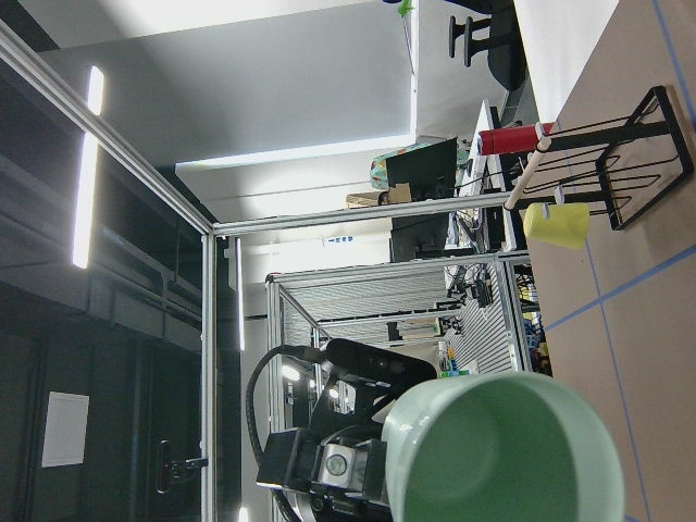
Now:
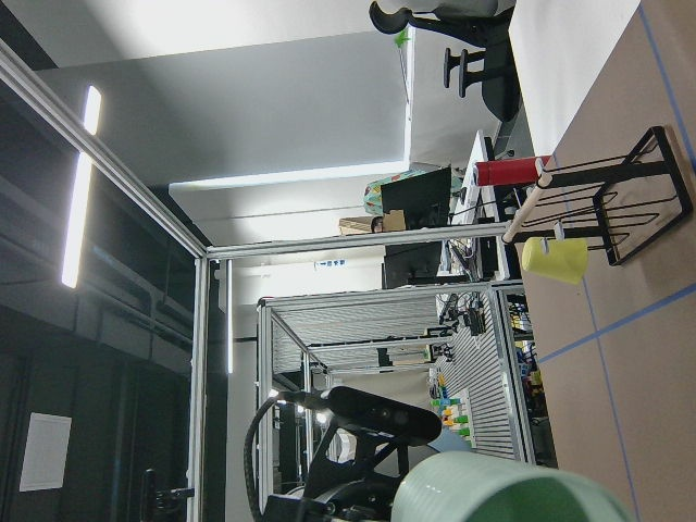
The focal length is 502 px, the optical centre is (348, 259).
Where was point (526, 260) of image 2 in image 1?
[528, 226]
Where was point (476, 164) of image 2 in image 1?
[480, 133]
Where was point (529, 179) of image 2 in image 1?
[532, 146]
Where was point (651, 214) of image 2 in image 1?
[653, 176]
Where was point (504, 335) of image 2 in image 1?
[511, 306]
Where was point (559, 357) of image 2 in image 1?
[564, 324]
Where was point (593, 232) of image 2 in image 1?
[596, 196]
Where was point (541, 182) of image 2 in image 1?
[540, 146]
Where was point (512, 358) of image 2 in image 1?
[520, 329]
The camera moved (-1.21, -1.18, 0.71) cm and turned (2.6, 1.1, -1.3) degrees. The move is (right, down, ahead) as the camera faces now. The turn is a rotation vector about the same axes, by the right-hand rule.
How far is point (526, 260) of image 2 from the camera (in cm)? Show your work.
In image 1: (528, 226)
Lens distortion: small
With the camera's turn undone = (528, 226) rotated by (-2.6, -1.1, 1.3) degrees = (517, 253)
Disparity in x = 517 - 526 = -9 px, too small to triangulate
Depth by eye ≈ 80.7 cm
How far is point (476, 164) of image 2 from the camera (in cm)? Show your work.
In image 1: (480, 133)
Lens distortion: small
With the camera's turn undone = (480, 133) rotated by (-2.6, -1.1, 1.3) degrees = (471, 160)
Disparity in x = 471 - 476 = -5 px, too small to triangulate
Depth by eye ≈ 133.1 cm
